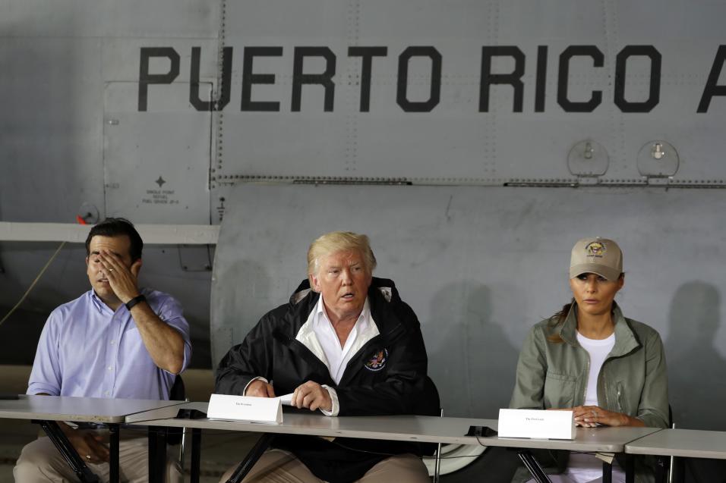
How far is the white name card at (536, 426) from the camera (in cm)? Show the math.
Edges: (497, 423), (575, 425)
Physical size ≈ 26.7 cm
Apparent size = √((575 - 497)² + (425 - 423)²) = 78 px
Focal length ≈ 1810 px
Distance = focal length × physical size / apparent size = 1810 × 26.7 / 78 = 619.6 cm
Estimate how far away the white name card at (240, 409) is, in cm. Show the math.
Edges: (207, 406), (282, 411)
Physical size ≈ 27.5 cm
Apparent size = √((282 - 207)² + (411 - 406)²) = 75 px
Distance = focal length × physical size / apparent size = 1810 × 27.5 / 75 = 663.7 cm
